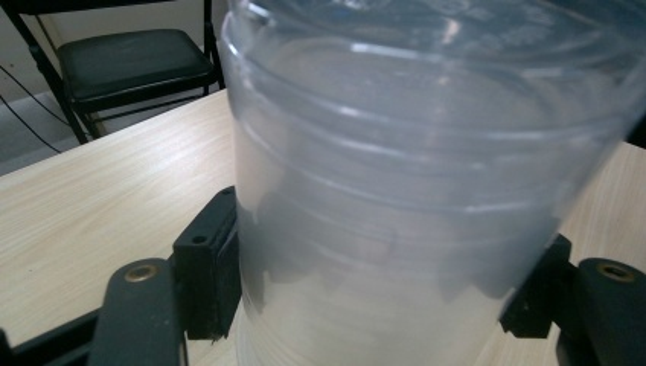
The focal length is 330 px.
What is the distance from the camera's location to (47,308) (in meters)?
0.205

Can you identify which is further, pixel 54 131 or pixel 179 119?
pixel 54 131

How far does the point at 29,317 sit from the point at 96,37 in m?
1.151

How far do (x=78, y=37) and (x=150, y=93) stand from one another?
1.548 feet

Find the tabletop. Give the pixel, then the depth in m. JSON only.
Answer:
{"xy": [93, 174], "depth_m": 0.292}

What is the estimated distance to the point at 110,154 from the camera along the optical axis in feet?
1.024

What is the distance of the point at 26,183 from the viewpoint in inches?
11.04

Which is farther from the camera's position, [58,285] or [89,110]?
[89,110]

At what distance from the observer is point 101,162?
0.999 ft

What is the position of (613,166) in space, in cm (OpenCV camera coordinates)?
(29.4, -1.7, 33.2)

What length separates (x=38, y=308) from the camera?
20.5 cm

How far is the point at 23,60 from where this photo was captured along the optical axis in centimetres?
104.3

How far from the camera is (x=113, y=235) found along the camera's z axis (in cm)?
24.6

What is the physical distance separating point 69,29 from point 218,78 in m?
0.562

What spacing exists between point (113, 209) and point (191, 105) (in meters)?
0.160

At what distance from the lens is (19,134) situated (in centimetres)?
114.1

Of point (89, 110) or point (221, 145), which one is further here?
point (89, 110)

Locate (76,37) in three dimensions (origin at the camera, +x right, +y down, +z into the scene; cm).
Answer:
(-83.3, -49.4, 110.9)
